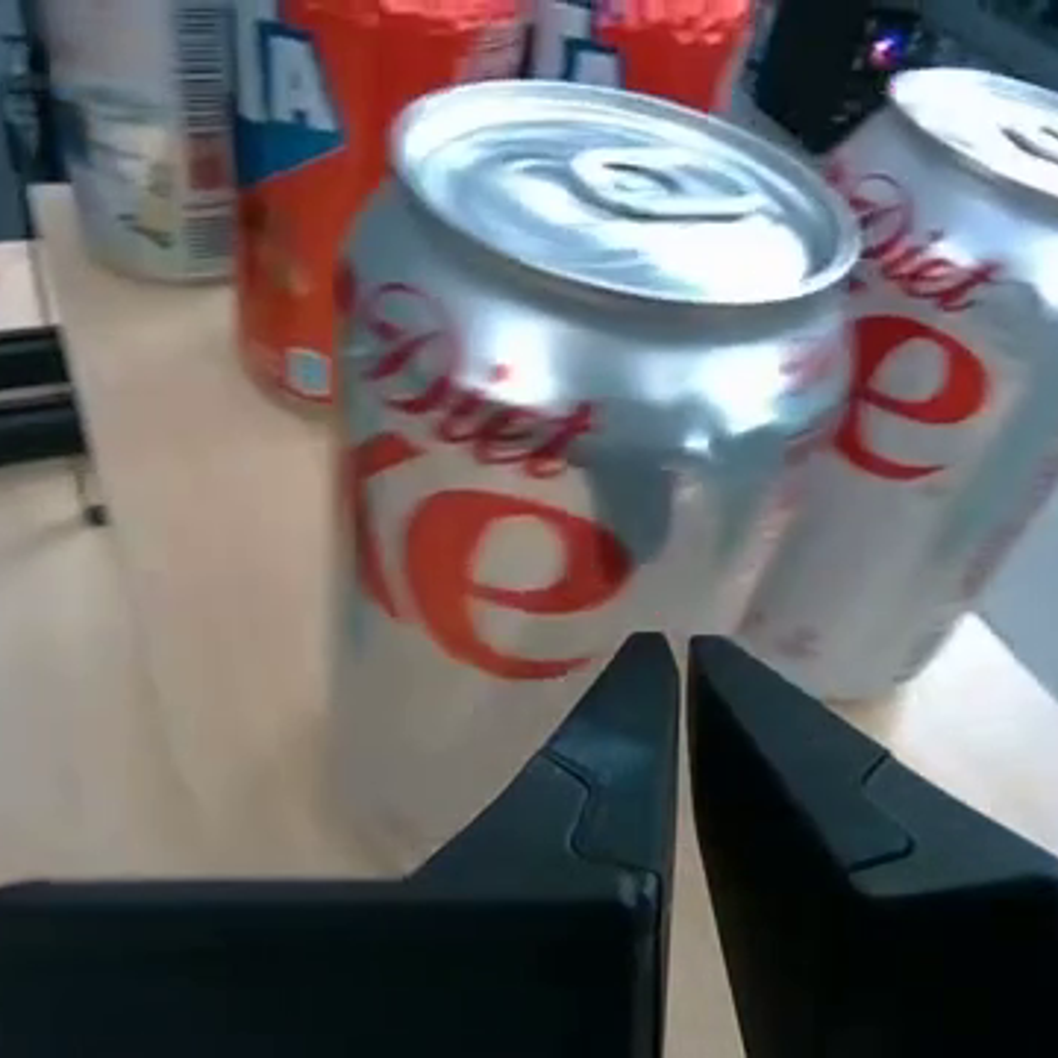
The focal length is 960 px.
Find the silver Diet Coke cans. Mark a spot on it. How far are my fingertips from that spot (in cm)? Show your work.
Where the fingertips would meet: at (700, 682), depth ≈ 10.9 cm
Silver Diet Coke cans: at (568, 442), depth ≈ 10.9 cm
Forward = object depth − fingertip depth = 10.9 − 10.9 = 0.0 cm
Right of the fingertips ≈ -1.5 cm
Down from the fingertips ≈ -2.7 cm
Straight-line distance = √(forward² + right² + down²) = √(0.0² + (-1.5)² + (-2.7)²) = 3.1 cm
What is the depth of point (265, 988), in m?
0.04
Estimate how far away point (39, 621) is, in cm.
35.9
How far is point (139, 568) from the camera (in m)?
0.21
